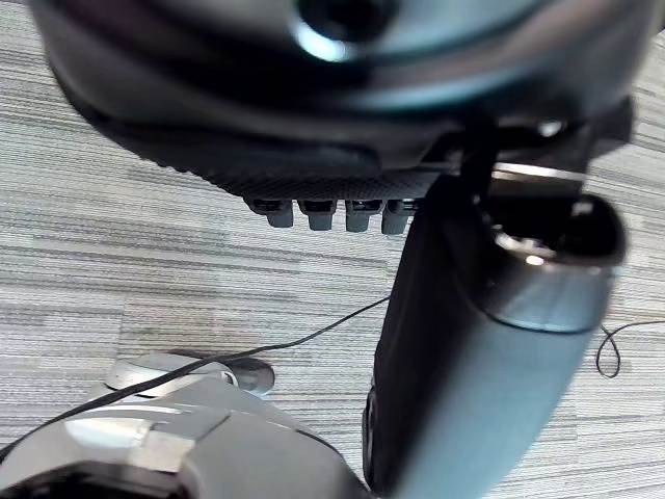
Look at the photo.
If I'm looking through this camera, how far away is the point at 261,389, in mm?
549 mm
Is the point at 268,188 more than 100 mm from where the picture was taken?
no
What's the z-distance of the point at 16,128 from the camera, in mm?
511 mm
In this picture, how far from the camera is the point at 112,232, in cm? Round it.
53 cm
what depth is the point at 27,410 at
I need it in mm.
491 mm
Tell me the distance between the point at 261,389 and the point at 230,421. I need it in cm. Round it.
50 cm
